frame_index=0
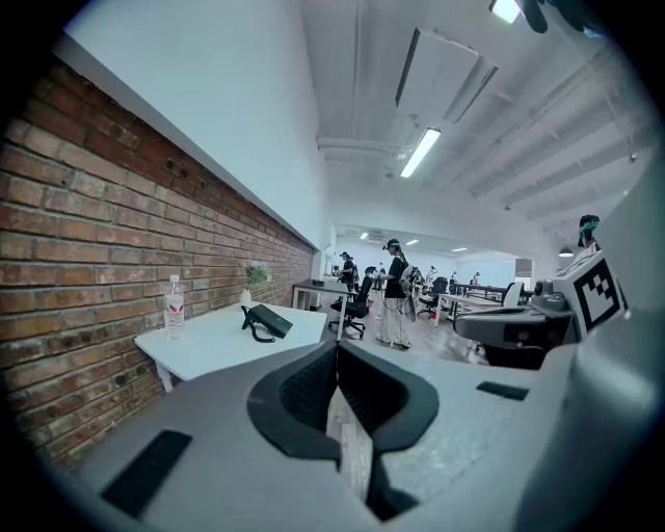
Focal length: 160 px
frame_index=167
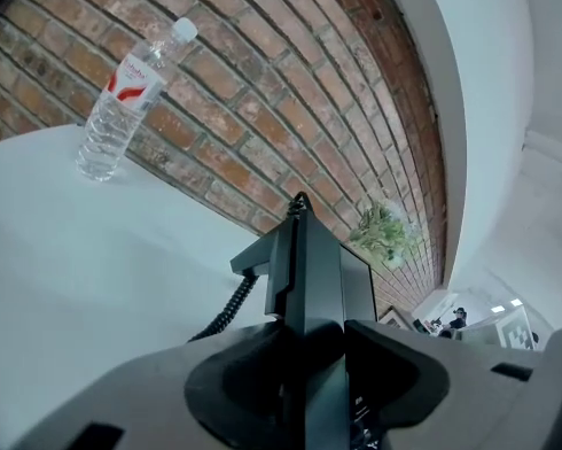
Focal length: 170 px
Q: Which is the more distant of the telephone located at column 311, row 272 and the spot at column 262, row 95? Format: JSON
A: {"estimate": "spot at column 262, row 95"}
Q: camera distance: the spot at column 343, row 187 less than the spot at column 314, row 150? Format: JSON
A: {"estimate": false}
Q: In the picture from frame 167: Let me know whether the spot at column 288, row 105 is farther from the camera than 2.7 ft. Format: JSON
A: {"estimate": false}
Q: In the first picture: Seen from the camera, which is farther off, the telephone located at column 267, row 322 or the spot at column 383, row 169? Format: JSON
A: {"estimate": "spot at column 383, row 169"}
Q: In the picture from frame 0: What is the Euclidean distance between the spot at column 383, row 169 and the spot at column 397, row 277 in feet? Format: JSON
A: {"estimate_ft": 7.0}
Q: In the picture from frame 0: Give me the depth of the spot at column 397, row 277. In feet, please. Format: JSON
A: {"estimate_ft": 7.6}
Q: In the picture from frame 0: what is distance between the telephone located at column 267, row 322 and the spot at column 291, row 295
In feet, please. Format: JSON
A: {"estimate_ft": 5.5}
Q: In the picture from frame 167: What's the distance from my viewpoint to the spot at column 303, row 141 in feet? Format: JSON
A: {"estimate_ft": 1.3}
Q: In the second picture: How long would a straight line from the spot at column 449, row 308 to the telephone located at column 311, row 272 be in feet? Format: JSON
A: {"estimate_ft": 13.9}
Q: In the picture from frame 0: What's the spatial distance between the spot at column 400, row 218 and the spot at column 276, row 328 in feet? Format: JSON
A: {"estimate_ft": 12.0}
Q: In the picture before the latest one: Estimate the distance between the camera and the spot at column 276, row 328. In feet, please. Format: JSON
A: {"estimate_ft": 2.0}
